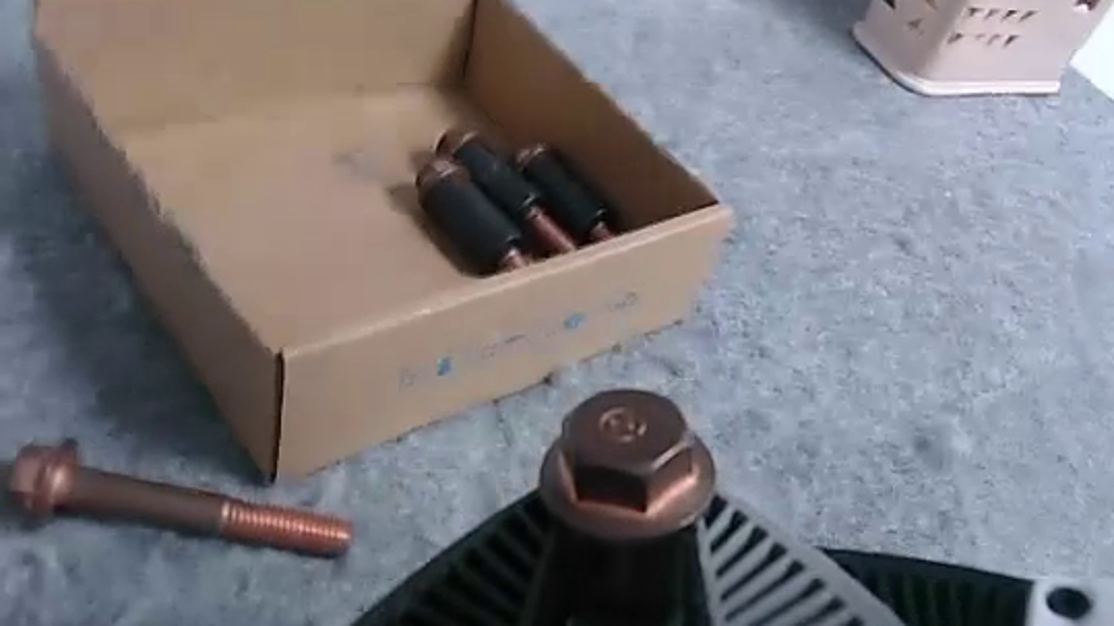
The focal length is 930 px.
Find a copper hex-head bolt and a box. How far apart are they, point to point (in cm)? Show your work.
Copper hex-head bolt: at (627, 472), depth ≈ 10.4 cm
Box: at (244, 124), depth ≈ 30.1 cm
Difference in the image plane ≈ 15.5 cm
Depth difference = 30.1 − 10.4 = 19.7 cm
Straight-line distance = √(difference in the image plane² + depth difference²) = √(15.5² + 19.7²) = 25.1 cm
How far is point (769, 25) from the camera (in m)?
0.46
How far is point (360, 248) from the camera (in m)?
0.28
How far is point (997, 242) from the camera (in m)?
0.39
